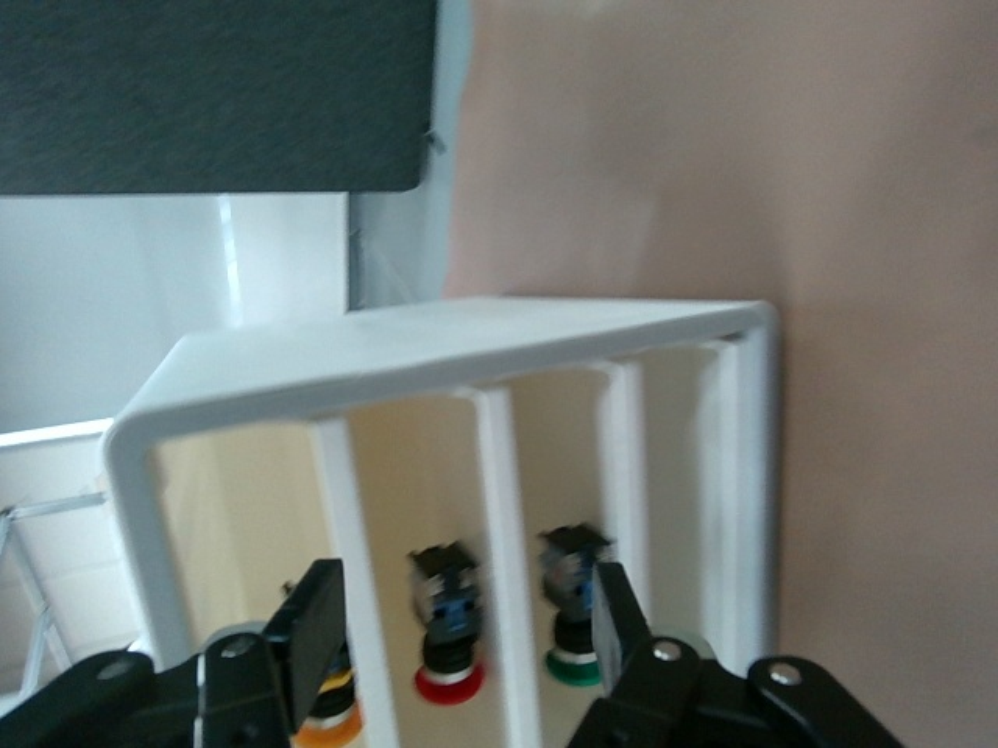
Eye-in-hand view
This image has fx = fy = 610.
**Toward the slats near [501, 515], does the red-capped button near [443, 680] need to move up or down in the image?**
up

**Tell me: does a rightward step of the gripper take it toward the red-capped button near [443, 680]? Write 1 for yes and 0 for no.**
0

